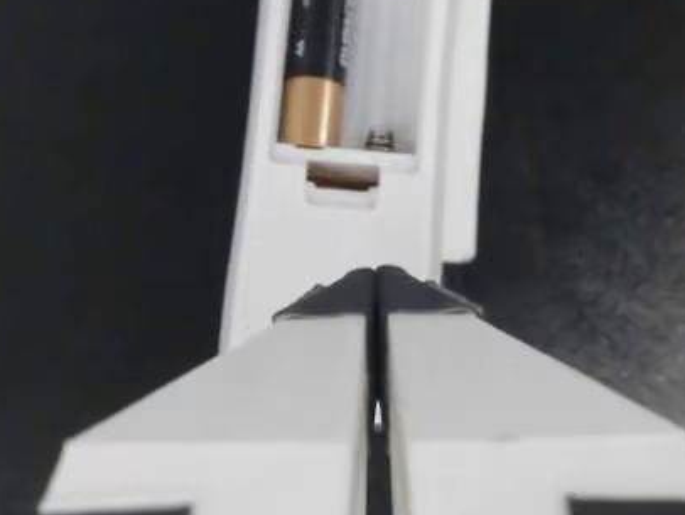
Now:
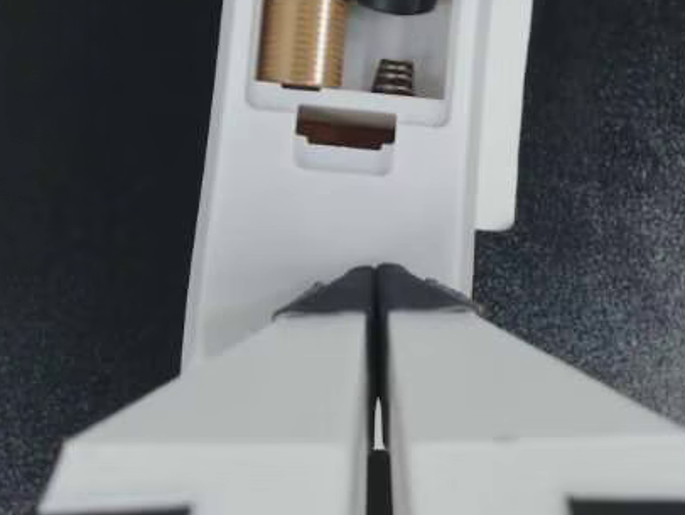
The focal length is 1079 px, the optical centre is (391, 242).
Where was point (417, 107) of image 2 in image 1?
[396, 159]
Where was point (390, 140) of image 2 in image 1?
[375, 184]
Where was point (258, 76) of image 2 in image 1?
[279, 139]
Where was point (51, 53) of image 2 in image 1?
[116, 137]
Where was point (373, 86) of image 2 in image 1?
[364, 147]
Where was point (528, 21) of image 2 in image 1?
[481, 105]
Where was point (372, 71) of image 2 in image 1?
[362, 137]
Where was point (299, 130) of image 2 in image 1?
[308, 178]
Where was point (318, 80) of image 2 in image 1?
[322, 141]
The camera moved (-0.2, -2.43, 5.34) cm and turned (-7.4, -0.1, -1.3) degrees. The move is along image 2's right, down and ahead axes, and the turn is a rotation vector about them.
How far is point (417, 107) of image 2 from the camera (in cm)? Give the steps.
Same point in image 1: (396, 159)
Lens distortion: small
Corrected for the turn = (396, 159) rotated by (7.4, 0.1, 1.3) degrees = (402, 17)
Shift in y = 17 - 107 = -90 px
Pixels from centre = 17 - 242 = -225 px
Depth = (focal length · move down - pixels from centre · move ahead) / shift = (1079 · (-2.43) - (-225) · 5.34) / (-90) = (-2621.97 - (-1201.5)) / (-90) = -1420.47 / (-90) = 15.8 cm
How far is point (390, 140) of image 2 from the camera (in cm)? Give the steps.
Same point in image 1: (375, 184)
Lens distortion: small
Corrected for the turn = (375, 184) rotated by (7.4, 0.1, 1.3) degrees = (380, 42)
Shift in y = 42 - 140 = -98 px
Pixels from centre = 42 - 242 = -200 px
Depth = (focal length · move down - pixels from centre · move ahead) / shift = (1079 · (-2.43) - (-200) · 5.34) / (-98) = (-2621.97 - (-1068)) / (-98) = -1553.97 / (-98) = 15.9 cm
